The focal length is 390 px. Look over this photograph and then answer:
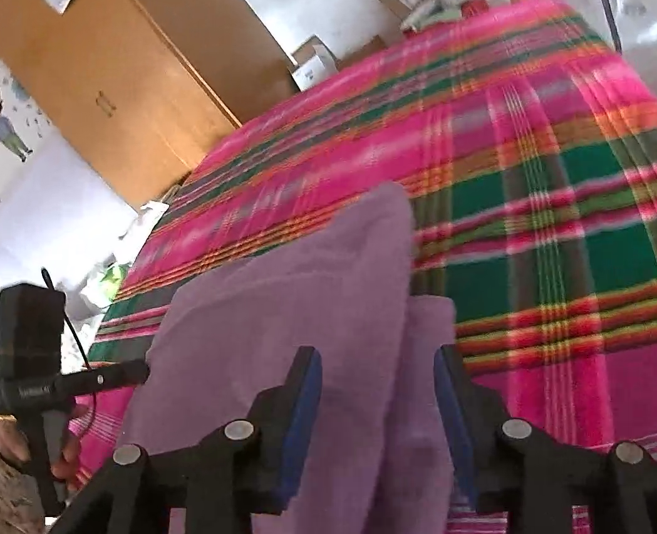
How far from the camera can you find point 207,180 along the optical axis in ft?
2.18

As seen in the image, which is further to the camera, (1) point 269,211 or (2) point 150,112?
(2) point 150,112

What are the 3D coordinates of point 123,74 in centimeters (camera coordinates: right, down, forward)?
(-72.9, -63.8, 106.2)

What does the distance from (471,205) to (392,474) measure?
164 millimetres

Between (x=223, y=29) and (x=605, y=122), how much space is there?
1.34 meters

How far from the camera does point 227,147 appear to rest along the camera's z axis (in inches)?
28.82

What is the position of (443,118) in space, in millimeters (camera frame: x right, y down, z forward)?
(100, -133, 313)

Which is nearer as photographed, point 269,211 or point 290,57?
point 269,211

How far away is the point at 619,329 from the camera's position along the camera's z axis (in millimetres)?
124

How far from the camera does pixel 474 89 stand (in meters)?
0.32

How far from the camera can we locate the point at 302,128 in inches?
20.75

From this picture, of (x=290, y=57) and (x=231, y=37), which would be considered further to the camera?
(x=290, y=57)

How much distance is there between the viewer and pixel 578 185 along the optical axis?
180mm

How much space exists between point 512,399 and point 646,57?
6.261 feet

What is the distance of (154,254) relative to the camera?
1.935ft

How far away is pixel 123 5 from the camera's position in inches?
33.73

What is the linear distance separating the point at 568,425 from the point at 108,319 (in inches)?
25.07

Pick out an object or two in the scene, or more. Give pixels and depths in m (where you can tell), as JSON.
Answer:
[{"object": "plaid-blanketed bed", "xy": [602, 217], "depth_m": 0.159}, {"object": "folded purple cloth", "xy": [341, 318]}]
